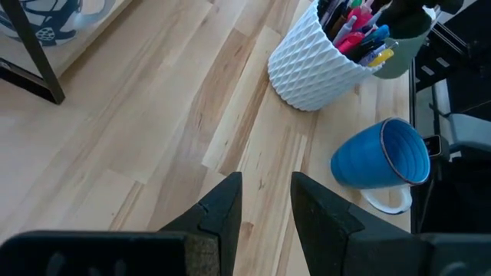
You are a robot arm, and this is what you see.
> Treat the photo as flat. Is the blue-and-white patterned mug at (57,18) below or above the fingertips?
Above
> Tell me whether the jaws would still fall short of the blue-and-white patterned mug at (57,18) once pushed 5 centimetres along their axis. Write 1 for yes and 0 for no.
1
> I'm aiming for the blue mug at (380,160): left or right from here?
Right
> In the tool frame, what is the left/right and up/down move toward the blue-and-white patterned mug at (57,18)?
Left by 16.3 centimetres, up by 8.0 centimetres
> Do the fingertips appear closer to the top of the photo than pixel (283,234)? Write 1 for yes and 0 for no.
1
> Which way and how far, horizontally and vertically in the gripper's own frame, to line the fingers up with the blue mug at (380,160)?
Right by 14.7 centimetres, down by 6.7 centimetres
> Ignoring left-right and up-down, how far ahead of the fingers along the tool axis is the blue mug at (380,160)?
16.9 centimetres
